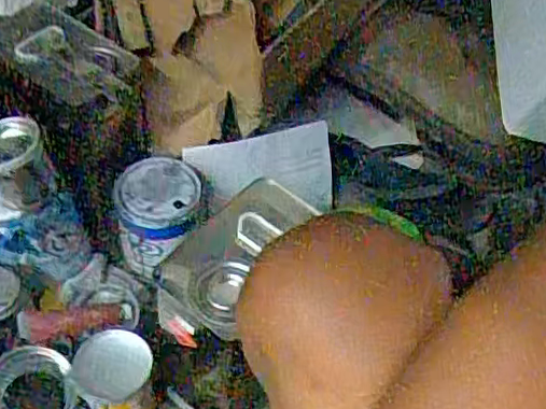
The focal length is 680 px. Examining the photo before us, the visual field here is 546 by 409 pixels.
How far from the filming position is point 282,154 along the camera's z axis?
899 mm

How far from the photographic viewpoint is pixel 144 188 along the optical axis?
79.1cm

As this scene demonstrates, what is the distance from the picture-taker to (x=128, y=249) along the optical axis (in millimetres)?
834

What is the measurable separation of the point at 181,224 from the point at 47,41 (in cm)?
26.7

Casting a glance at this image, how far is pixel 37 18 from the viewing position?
0.797 m

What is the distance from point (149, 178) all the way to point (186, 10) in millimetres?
197

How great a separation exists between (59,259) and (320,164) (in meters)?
0.359

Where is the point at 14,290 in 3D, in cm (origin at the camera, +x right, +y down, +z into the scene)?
(-27.4, 9.1, 71.7)

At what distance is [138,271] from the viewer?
0.857m

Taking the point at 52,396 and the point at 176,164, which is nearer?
the point at 52,396

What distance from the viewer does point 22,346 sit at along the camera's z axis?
0.703 meters

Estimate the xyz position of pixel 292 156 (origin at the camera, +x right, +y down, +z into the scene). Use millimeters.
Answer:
(26, -64, 901)

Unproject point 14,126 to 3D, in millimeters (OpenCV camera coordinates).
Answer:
(-279, -84, 730)

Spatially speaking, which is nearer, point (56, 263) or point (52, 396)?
point (52, 396)

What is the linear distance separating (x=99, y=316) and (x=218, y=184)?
227 millimetres

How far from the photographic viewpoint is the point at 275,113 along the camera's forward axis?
2.797 ft

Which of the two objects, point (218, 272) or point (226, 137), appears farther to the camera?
point (226, 137)

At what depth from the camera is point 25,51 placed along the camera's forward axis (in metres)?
0.754

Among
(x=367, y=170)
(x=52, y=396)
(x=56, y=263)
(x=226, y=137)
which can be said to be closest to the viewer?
(x=52, y=396)

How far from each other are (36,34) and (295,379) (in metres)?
0.571

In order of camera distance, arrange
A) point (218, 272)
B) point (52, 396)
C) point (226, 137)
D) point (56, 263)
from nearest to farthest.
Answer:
point (218, 272), point (52, 396), point (56, 263), point (226, 137)

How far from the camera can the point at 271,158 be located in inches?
35.34

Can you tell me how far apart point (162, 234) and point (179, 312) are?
0.653ft
